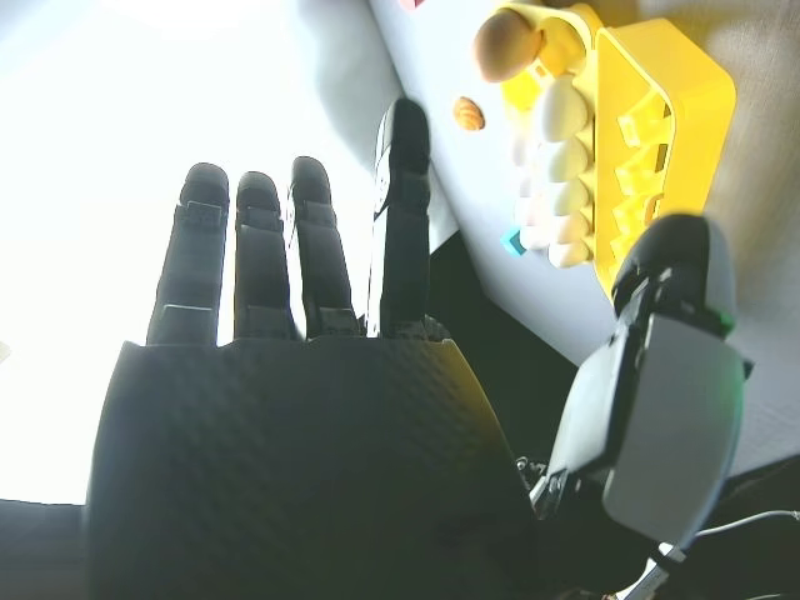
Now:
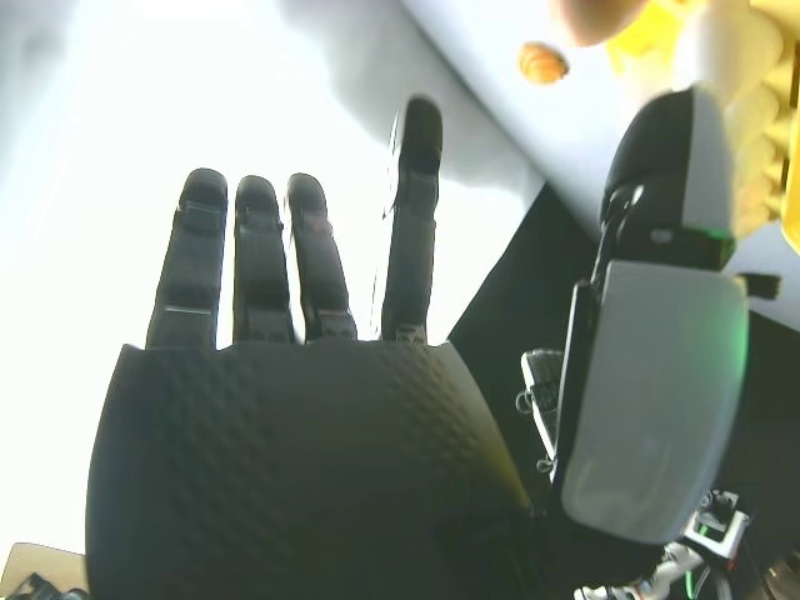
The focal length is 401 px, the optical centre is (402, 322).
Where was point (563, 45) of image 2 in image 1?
[485, 105]
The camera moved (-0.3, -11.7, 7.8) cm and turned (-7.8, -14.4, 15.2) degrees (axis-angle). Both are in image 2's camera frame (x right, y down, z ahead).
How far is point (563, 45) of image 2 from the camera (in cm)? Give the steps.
Same point in image 1: (485, 105)
Lens distortion: too large to triangulate
Depth by eye ≈ 30.1 cm
